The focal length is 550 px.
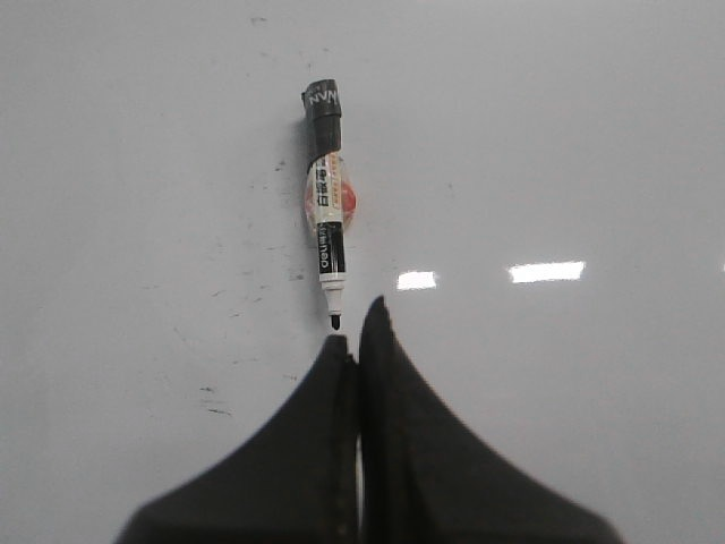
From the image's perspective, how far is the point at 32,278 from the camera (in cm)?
32.4

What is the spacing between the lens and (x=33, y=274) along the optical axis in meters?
0.325

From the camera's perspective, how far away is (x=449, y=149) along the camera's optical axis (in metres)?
0.336

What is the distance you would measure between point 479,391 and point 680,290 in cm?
12.7

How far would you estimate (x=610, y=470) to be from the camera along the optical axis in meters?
0.302

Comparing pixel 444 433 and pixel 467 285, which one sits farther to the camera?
pixel 467 285

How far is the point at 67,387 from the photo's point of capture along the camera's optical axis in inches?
12.28

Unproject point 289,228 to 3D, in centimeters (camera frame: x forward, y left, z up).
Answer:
(32.9, 4.4, 1.1)

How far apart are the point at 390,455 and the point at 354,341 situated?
0.233 meters

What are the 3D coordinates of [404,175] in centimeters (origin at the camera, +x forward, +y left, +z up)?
(33.4, -2.5, 4.3)

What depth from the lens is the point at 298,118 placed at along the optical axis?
0.341 meters

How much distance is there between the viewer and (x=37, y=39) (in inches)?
13.95

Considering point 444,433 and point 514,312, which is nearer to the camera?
point 444,433

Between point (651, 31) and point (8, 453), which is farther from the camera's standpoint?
point (651, 31)

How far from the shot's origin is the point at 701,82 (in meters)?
0.340

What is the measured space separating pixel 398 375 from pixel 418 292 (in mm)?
222

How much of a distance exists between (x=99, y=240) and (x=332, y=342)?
25.1 centimetres

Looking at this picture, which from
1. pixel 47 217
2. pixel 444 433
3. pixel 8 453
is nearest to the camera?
pixel 444 433

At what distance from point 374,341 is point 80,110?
31.0 centimetres

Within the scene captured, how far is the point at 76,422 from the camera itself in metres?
0.308

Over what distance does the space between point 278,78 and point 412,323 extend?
0.562 ft

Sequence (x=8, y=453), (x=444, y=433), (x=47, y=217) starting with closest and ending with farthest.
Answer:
(x=444, y=433)
(x=8, y=453)
(x=47, y=217)

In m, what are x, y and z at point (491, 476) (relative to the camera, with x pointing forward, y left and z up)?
(0.070, -0.016, -0.029)
